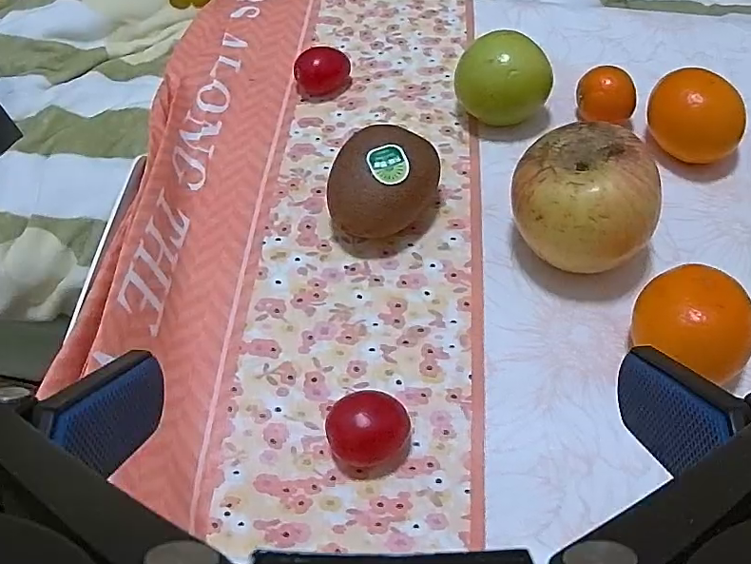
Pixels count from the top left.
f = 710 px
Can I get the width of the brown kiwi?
53 mm

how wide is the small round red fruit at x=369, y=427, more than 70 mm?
no

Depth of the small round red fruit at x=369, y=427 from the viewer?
267 mm

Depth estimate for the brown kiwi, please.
336 mm

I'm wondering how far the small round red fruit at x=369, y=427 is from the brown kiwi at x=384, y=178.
120 mm

